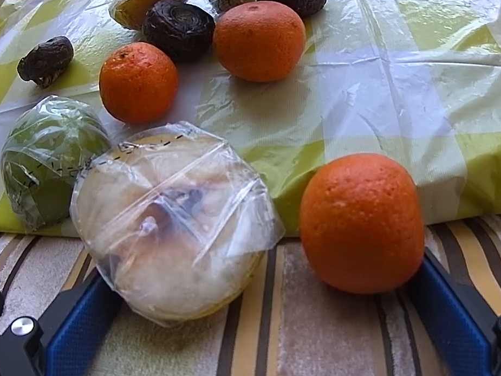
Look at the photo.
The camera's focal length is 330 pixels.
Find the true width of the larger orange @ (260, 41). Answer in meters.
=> 0.041
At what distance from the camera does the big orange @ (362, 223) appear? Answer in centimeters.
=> 8.4
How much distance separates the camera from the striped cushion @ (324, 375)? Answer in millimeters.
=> 76
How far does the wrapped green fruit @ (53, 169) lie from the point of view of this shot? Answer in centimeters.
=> 11.5
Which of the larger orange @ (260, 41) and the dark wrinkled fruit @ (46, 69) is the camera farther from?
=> dark wrinkled fruit
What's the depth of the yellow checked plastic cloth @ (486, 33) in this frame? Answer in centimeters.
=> 15.8
